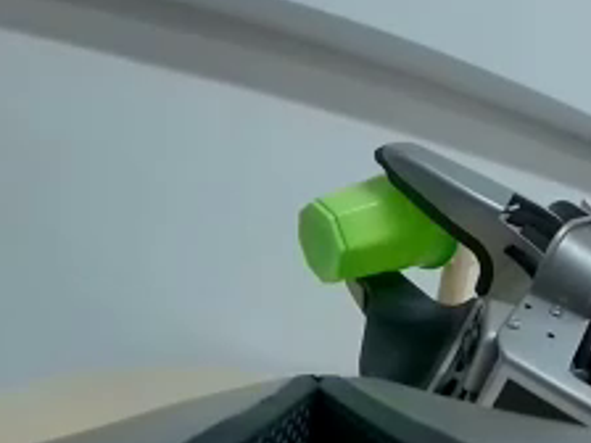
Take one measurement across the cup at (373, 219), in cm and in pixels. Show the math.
True size ~ 5.4 cm
Opposite edges: (368, 179), (382, 273)
Size in pixels = sqrt((382 - 368)**2 + (273 - 179)**2) = 95 px
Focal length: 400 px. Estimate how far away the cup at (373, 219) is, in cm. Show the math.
Distance = focal length * true size / size in pixels = 400 * 5.4 / 95 = 22.7 cm
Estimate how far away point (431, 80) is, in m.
0.967
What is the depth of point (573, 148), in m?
1.078
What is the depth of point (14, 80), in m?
0.768
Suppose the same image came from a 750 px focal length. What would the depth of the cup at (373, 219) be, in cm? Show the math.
Distance = focal length * true size / size in pixels = 750 * 5.4 / 95 = 42.6 cm
